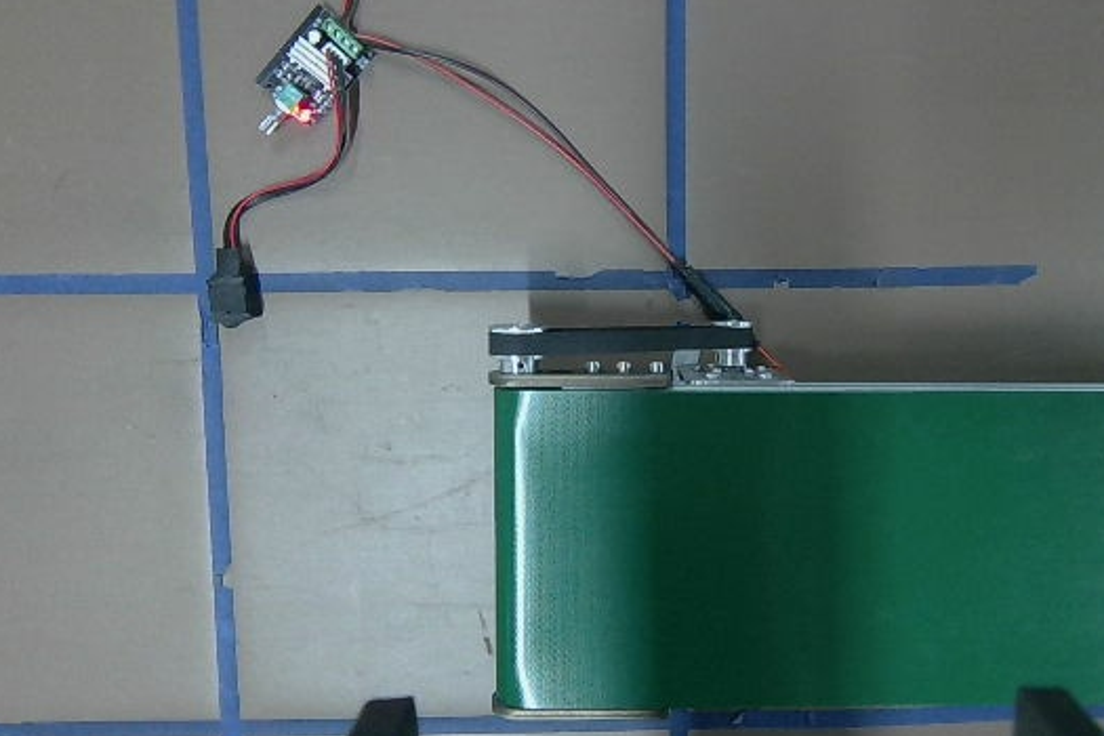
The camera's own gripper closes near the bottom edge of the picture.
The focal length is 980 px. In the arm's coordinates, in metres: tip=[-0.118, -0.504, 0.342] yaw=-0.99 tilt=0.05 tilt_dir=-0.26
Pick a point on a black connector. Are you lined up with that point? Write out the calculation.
Black connector: at (236, 289)
Spot straight below the gripper: (643, 446)
Offset right in the image ≈ -0.195 m
Offset up in the image ≈ 0.074 m
Image right, in the arm's axes = (cos(yaw), sin(yaw)) = (cos(-0.99), sin(-0.99)) = (0.549, -0.836)
Image up, in the arm's axes = (-sin(yaw), cos(yaw)) = (0.836, 0.549)
Move = offset right × image right + offset up × image up = -0.195 × (0.549, -0.836) + 0.074 × (0.836, 0.549) = (-0.045, 0.204) m
New position = tip + move = (-0.118, -0.504) + (-0.045, 0.204) = (-0.163, -0.300) m
Length of the move = √((-0.045)² + 0.204²) = 0.209 m
Lined up (within 0.02 m)? 0.209 ≥ 0.02, so no
